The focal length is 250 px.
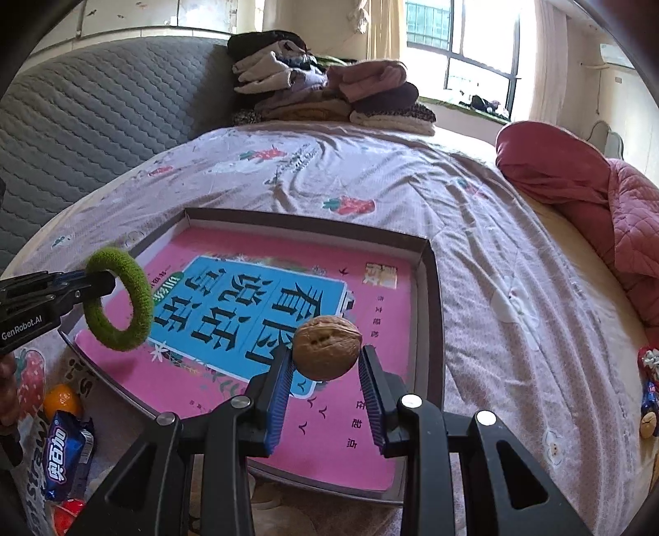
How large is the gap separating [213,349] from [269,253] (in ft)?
0.397

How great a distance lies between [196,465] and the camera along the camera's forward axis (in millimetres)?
101

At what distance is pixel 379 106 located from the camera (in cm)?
86.4

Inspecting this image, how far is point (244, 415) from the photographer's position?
2.73 inches

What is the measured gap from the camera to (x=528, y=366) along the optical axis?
5.92 inches

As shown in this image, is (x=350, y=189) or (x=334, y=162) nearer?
(x=350, y=189)

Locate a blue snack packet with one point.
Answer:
[66, 450]

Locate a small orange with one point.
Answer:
(62, 400)

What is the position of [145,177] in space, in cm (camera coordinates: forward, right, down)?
(45.6, -44.4, -27.0)

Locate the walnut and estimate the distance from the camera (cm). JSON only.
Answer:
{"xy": [327, 345], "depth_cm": 10.8}

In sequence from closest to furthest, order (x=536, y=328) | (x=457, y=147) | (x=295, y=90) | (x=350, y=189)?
(x=536, y=328), (x=350, y=189), (x=457, y=147), (x=295, y=90)

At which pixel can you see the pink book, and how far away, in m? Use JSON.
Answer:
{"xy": [288, 297], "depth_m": 0.211}

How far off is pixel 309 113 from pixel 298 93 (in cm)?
12.4

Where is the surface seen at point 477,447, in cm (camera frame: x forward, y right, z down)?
(5.2, 4.3, 4.5)

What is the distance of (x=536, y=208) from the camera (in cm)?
42.1

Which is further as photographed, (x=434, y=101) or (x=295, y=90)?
(x=434, y=101)

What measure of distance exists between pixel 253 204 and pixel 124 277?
0.240m

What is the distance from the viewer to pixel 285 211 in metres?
0.331

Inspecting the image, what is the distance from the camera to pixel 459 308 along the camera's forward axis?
210 mm

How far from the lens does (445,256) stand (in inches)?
10.49

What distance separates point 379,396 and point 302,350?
0.042m
